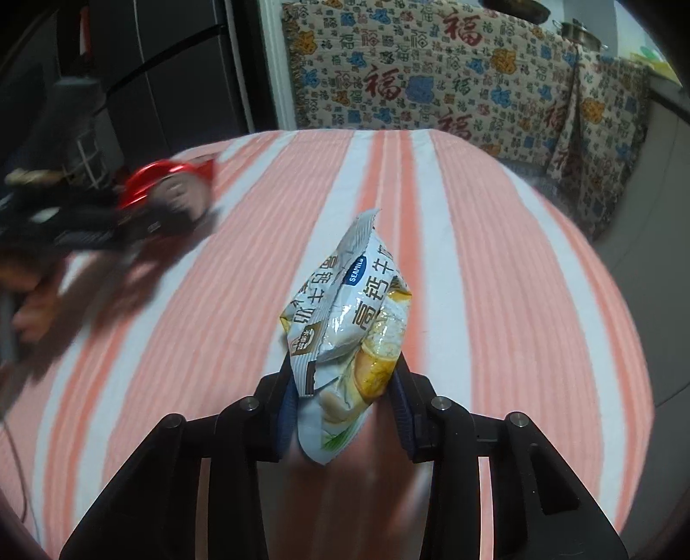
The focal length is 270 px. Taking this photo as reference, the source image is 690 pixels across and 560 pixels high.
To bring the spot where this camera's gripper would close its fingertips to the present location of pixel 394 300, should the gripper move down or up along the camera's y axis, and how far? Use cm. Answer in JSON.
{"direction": "up", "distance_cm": 3.0}

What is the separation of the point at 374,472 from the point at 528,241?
19.6cm

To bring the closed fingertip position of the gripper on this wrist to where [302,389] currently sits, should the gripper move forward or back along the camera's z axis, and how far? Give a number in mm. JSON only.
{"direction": "back", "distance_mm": 35}

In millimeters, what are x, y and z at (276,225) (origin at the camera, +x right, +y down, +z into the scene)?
(-53, -48, 208)

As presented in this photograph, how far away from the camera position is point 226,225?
0.706ft

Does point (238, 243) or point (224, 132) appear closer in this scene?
point (238, 243)

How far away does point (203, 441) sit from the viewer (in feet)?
0.209

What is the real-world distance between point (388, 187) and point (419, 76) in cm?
69.6

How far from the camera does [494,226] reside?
0.616 feet

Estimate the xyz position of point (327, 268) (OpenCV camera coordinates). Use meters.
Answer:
(-0.007, -0.008, 0.126)

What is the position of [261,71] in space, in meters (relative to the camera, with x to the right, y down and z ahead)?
(-0.270, -0.711, 0.644)

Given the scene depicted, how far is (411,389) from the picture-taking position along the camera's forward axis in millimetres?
87

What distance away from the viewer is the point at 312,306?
11.3cm

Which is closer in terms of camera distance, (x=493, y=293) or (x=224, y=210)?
(x=493, y=293)

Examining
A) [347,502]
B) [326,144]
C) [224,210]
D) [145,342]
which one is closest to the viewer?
[347,502]

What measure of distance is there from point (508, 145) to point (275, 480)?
3.365 ft

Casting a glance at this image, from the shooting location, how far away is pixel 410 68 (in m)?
0.595

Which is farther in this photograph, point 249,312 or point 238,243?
point 238,243

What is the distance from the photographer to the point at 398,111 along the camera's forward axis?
727mm

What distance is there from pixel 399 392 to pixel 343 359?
2.5cm

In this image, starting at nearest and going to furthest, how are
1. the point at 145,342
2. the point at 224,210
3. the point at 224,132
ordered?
the point at 145,342, the point at 224,210, the point at 224,132

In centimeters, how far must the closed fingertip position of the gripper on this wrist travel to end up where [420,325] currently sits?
4.6

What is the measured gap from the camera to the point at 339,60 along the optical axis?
624 millimetres

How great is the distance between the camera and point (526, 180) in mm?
773

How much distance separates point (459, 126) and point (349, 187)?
741mm

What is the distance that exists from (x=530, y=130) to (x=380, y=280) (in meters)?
0.954

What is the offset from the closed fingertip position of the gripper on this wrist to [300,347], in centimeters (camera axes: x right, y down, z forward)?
(-1.7, -1.2, -3.1)
